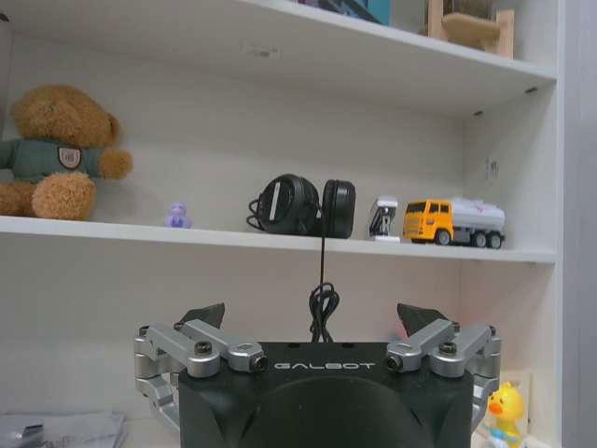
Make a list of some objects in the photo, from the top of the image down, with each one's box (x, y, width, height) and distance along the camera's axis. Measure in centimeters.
1. wooden toy chair: [428, 0, 87, 59]; 73.1 cm
2. brown teddy bear: [0, 85, 132, 135]; 57.0 cm
3. black headphones: [246, 175, 109, 64]; 54.3 cm
4. yellow toy tanker truck: [403, 198, 103, 51]; 68.7 cm
5. purple toy figurine: [164, 202, 28, 27]; 54.5 cm
6. yellow duck toy: [488, 382, 37, 66]; 58.0 cm

